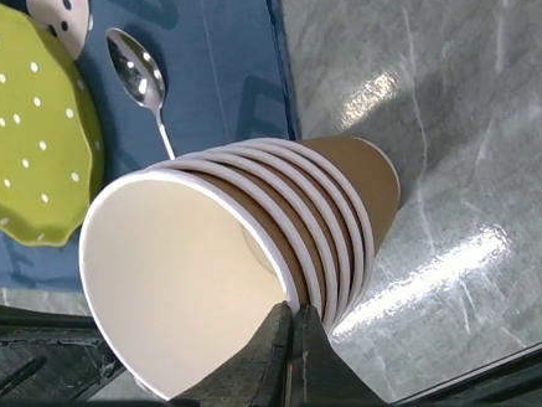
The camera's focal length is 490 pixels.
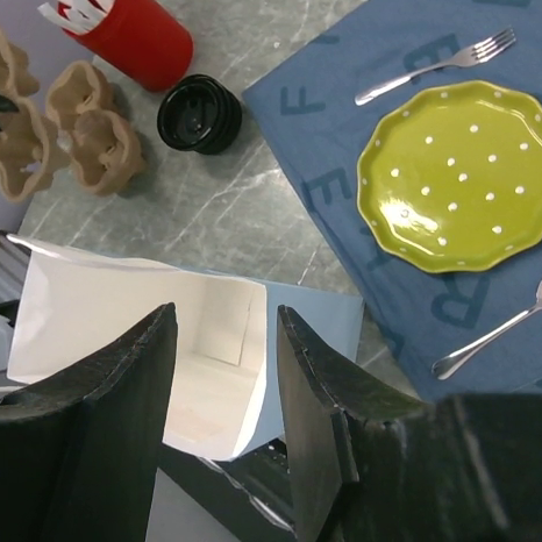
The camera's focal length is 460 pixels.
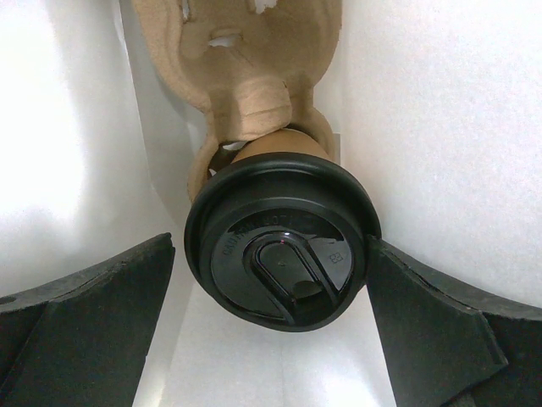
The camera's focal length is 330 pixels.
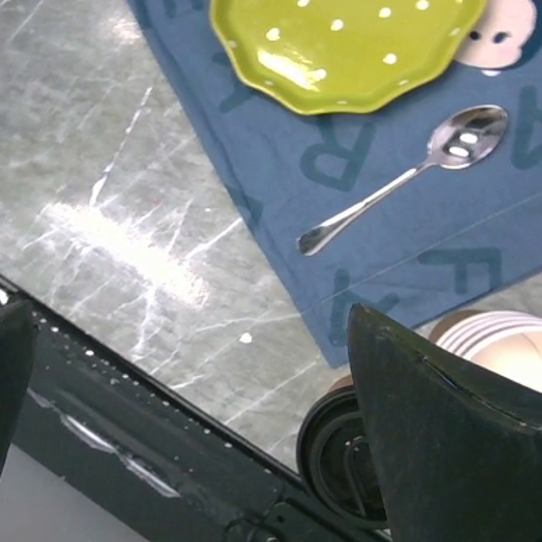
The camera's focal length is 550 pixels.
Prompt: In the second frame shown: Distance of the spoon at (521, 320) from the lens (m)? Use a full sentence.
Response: The picture puts the spoon at (521, 320) at a depth of 0.43 meters.

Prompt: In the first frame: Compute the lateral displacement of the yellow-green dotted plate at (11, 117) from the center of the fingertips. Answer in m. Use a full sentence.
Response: The lateral move that lines the hand up with the yellow-green dotted plate at (11, 117) is 0.24 meters to the left.

